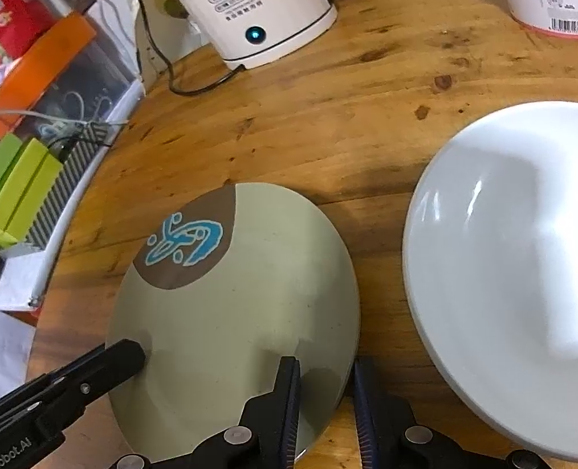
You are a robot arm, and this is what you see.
The range offset of the point at (212, 176) beyond the point at (337, 288) is 13.5 centimeters.
From the lens, the point at (347, 204) is about 18.7 centimeters away.
The distance from the point at (337, 288) to the point at (206, 369) is 7.4 centimeters.
Of the point at (256, 316) and the point at (116, 105), nearest the camera position is the point at (256, 316).
From the viewpoint of this photo, the point at (151, 153) is 35.3 centimeters away.
Taking depth into account, the point at (151, 153) and the point at (212, 176) are 13.3 centimeters apart.
